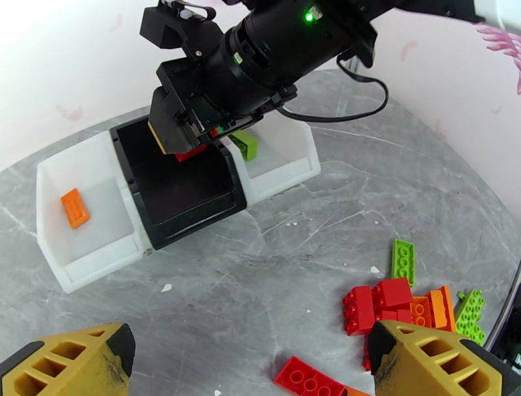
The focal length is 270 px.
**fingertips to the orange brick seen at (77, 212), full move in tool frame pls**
Left by 24.3 centimeters, down by 6.9 centimeters, forward by 22.0 centimeters

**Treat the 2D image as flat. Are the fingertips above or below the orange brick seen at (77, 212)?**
Below

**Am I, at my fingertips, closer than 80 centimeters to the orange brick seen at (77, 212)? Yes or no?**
Yes

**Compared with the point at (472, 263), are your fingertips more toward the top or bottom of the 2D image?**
Bottom

